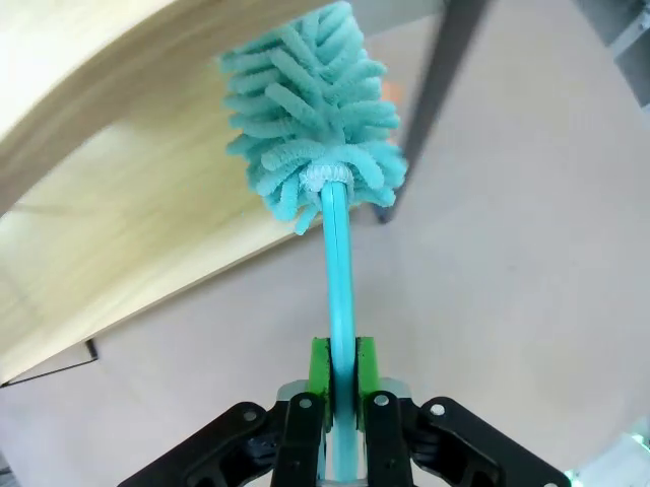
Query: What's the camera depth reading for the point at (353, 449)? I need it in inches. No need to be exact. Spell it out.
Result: Five inches
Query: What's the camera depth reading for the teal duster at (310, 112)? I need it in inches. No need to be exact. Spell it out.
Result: Five inches
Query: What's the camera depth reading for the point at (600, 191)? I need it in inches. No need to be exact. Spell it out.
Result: Thirteen inches
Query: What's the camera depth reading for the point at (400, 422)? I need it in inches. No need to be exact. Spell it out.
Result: Four inches
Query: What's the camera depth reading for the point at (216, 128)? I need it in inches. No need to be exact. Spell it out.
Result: Nine inches
